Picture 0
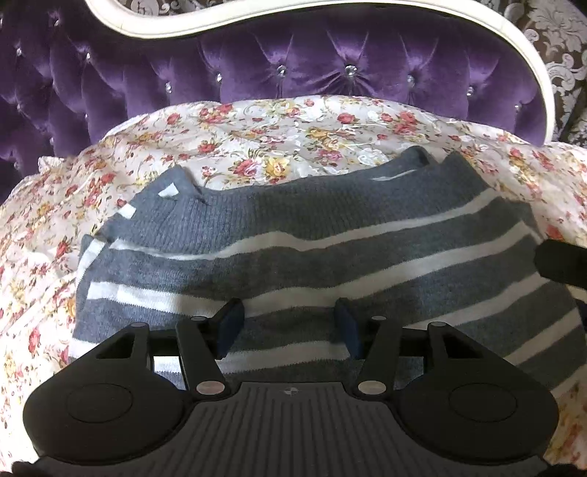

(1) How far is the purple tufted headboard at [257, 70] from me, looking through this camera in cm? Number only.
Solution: 32.2
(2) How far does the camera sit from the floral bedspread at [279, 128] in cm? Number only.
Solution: 29.8
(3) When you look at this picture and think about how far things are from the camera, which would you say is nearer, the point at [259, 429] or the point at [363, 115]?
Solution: point at [259, 429]
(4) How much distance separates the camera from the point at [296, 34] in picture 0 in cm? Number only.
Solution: 27.9
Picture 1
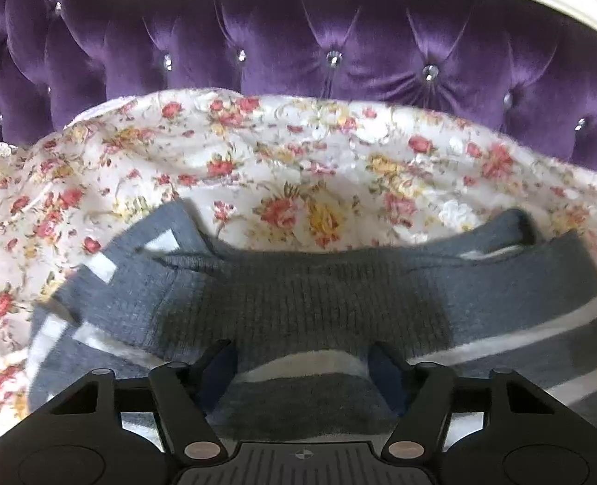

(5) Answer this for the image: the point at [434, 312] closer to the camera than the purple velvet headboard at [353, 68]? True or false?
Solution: True.
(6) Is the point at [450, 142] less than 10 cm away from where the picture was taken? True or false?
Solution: False.
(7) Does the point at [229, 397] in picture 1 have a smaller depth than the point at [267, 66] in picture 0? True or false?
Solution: True.
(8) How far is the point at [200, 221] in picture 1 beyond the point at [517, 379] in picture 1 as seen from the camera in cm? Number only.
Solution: 13.4
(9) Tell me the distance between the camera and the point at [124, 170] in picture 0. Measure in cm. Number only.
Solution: 27.9
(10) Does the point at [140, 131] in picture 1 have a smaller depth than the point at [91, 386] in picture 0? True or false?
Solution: False.
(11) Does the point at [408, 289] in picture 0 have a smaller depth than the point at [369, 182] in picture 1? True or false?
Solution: True.
